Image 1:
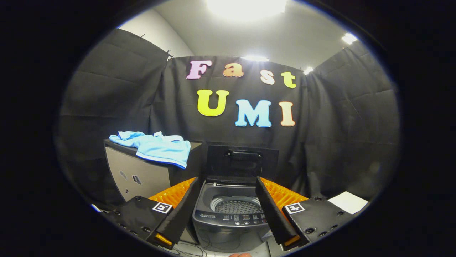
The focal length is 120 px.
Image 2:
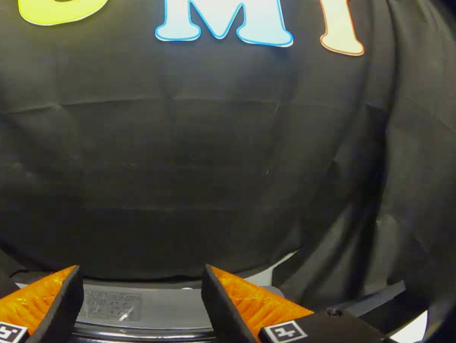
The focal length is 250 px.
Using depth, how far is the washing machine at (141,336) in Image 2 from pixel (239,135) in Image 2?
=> 57.6 cm.
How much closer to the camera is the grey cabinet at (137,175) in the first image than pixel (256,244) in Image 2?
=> 66.2 cm.
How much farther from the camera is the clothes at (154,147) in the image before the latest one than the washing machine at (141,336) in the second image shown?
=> 5.0 cm.
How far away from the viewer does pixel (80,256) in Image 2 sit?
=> 76.9 cm.
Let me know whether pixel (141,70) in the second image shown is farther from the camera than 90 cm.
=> No.
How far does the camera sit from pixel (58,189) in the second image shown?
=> 62.8 cm.
